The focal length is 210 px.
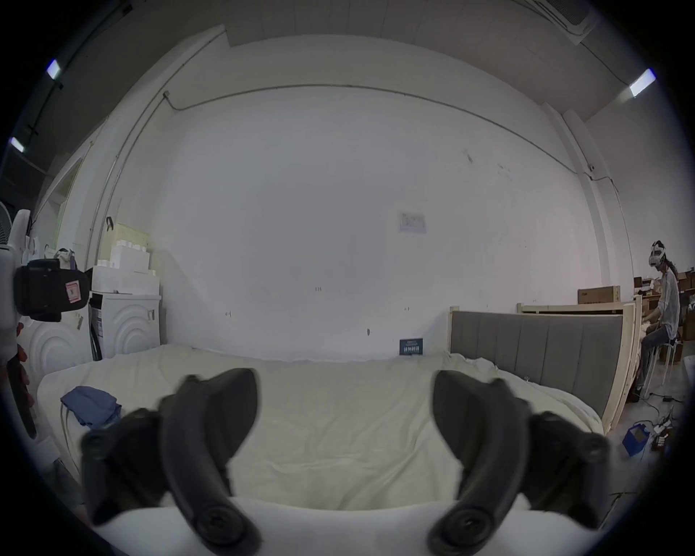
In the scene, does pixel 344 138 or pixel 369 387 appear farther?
pixel 344 138

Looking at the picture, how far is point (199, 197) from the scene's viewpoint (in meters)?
1.348

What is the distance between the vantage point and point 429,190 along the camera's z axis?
5.012 feet

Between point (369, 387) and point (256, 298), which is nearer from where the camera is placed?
point (369, 387)

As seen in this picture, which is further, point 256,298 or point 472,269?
point 472,269

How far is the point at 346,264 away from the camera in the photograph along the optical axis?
54.66 inches

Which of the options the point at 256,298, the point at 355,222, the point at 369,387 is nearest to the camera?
the point at 369,387

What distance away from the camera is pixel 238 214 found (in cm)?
136.1

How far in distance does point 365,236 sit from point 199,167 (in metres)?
1.644

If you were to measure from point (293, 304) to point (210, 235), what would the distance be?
33.56 inches

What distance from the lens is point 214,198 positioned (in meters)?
1.357

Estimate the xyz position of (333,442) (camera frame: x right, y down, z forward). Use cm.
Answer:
(-3.8, 42.9, 42.4)

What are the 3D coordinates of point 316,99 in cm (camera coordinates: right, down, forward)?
(-31.5, -182.4, 156.4)

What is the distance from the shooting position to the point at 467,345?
3.500 feet

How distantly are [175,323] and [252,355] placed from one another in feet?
2.375

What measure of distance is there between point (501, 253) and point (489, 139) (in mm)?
1549

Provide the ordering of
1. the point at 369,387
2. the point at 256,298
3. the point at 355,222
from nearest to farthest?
1. the point at 369,387
2. the point at 256,298
3. the point at 355,222

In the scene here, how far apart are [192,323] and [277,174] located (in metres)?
1.317

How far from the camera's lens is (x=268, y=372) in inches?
35.81

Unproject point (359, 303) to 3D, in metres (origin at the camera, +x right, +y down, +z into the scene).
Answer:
(0.077, 0.165, 1.365)

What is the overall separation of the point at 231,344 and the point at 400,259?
1342 mm

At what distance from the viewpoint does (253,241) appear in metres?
1.349

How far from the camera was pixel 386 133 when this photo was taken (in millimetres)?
1569
